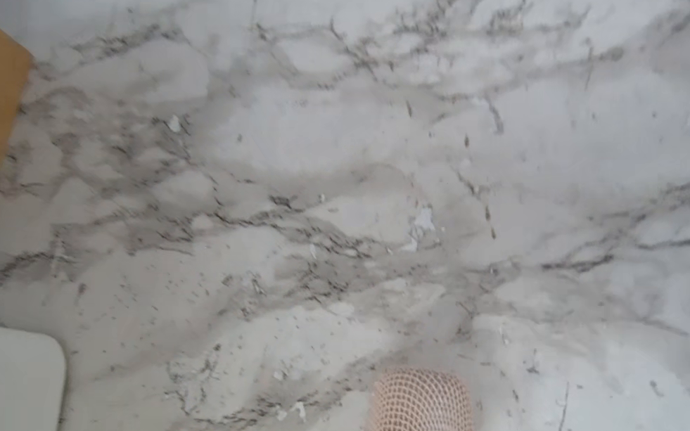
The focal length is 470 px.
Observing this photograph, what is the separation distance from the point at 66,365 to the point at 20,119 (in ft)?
0.636

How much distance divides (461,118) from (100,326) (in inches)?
9.47

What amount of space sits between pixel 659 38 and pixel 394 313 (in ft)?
0.601

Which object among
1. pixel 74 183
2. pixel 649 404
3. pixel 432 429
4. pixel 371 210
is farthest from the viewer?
pixel 74 183

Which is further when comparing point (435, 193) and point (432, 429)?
point (435, 193)

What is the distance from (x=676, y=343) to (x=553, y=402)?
55mm

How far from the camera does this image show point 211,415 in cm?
24.2

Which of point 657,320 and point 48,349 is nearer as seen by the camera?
point 657,320

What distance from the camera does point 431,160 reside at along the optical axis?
0.855 feet

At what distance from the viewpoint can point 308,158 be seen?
0.281 metres

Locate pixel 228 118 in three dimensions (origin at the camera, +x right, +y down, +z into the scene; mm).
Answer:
(-75, -57, 307)

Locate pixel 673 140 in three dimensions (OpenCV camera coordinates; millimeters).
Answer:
(153, -31, 232)

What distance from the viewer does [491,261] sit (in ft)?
0.768

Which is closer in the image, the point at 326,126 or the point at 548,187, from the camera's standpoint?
the point at 548,187

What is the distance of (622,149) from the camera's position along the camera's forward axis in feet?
0.777

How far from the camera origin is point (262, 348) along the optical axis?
24.8 cm

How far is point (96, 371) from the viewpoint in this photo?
0.269 metres

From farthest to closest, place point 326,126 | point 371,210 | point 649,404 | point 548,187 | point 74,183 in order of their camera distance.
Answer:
point 74,183 → point 326,126 → point 371,210 → point 548,187 → point 649,404

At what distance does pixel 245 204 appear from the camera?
282 mm

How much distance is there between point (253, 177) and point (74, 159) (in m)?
0.145

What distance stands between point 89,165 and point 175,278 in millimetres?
113

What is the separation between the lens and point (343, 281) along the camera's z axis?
0.249 m

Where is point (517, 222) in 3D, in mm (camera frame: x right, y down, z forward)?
(84, 4, 237)
